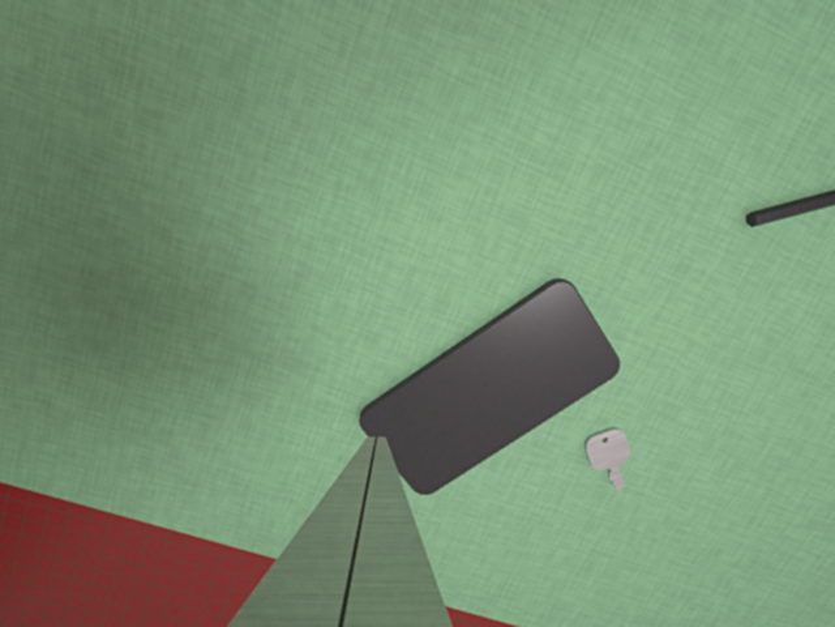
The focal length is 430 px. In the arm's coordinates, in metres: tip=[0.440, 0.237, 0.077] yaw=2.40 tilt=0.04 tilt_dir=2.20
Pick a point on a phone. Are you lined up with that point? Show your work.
Phone: pixel (492, 387)
Spot straight below the gripper: (386, 320)
Offset right in the image ≈ 0.067 m
Offset up in the image ≈ -0.040 m
Image right, in the arm's axes = (cos(yaw), sin(yaw)) = (cos(2.40), sin(2.40)) = (-0.737, 0.675)
Image up, in the arm's axes = (-sin(yaw), cos(yaw)) = (-0.675, -0.737)
Move = offset right × image right + offset up × image up = 0.067 × (-0.737, 0.675) + (-0.040) × (-0.675, -0.737) = (-0.022, 0.075) m
New position = tip + move = (0.440, 0.237) + (-0.022, 0.075) = (0.418, 0.312) m
Distance to move = √((-0.022)² + 0.075²) = 0.078 m
Lined up (within 0.02 m)? 0.078 ≥ 0.02, so no
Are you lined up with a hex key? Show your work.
Hex key: pixel (791, 209)
Spot straight below the gripper: (386, 320)
Offset right in the image ≈ 0.237 m
Offset up in the image ≈ 0.070 m
Image right, in the arm's axes = (cos(yaw), sin(yaw)) = (cos(2.40), sin(2.40)) = (-0.737, 0.675)
Image up, in the arm's axes = (-sin(yaw), cos(yaw)) = (-0.675, -0.737)
Move = offset right × image right + offset up × image up = 0.237 × (-0.737, 0.675) + 0.070 × (-0.675, -0.737) = (-0.222, 0.108) m
New position = tip + move = (0.440, 0.237) + (-0.222, 0.108) = (0.218, 0.345) m
Distance to move = √((-0.222)² + 0.108²) = 0.247 m
Lined up (within 0.02 m)? 0.247 ≥ 0.02, so no
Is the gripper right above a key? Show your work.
Key: pixel (608, 452)
Spot straight below the gripper: (386, 320)
Offset right in the image ≈ 0.150 m
Offset up in the image ≈ -0.091 m
Image right, in the arm's axes = (cos(yaw), sin(yaw)) = (cos(2.40), sin(2.40)) = (-0.737, 0.675)
Image up, in the arm's axes = (-sin(yaw), cos(yaw)) = (-0.675, -0.737)
Move = offset right × image right + offset up × image up = 0.150 × (-0.737, 0.675) + (-0.091) × (-0.675, -0.737) = (-0.049, 0.168) m
New position = tip + move = (0.440, 0.237) + (-0.049, 0.168) = (0.391, 0.405) m
Distance to move = √((-0.049)² + 0.168²) = 0.175 m
Lined up (within 0.02 m)? 0.175 ≥ 0.02, so no
